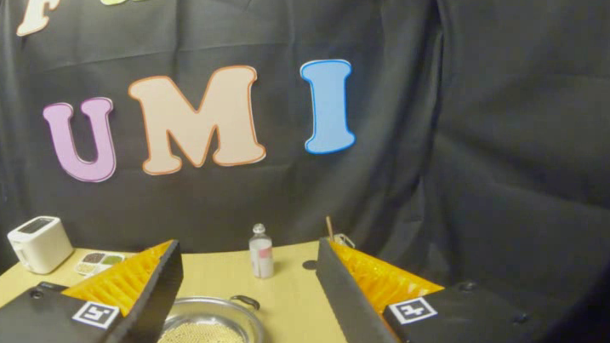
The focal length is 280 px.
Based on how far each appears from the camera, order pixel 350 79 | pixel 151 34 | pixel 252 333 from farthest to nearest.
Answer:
pixel 350 79
pixel 151 34
pixel 252 333

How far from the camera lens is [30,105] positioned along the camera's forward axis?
1.875 ft

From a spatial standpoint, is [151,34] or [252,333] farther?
[151,34]

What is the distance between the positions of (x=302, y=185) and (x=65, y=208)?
0.866 meters

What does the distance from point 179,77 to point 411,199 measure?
0.991m

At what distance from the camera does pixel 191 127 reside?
741 millimetres

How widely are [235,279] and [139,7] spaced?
100.6 cm

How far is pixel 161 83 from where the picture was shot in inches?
26.61

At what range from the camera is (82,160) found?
2.240 feet

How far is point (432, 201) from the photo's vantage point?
101.2cm

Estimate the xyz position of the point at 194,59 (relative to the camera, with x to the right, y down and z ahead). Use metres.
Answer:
(-0.316, -0.369, 0.686)

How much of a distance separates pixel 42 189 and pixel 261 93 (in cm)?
91.4

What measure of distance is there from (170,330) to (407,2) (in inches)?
54.52

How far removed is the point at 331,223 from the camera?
0.952 meters

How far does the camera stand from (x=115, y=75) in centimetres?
63.8

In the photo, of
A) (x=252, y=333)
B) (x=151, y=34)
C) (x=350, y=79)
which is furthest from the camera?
(x=350, y=79)

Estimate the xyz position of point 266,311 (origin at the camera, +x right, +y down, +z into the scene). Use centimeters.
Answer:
(-7.2, 39.9, 59.5)

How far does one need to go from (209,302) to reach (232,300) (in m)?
0.121

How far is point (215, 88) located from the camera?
727 millimetres

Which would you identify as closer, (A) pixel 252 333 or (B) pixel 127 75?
(A) pixel 252 333

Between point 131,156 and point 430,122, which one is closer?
point 131,156

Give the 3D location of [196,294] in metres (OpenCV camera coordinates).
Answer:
(-0.268, 0.391, 0.636)

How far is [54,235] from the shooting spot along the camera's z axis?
23.72 inches
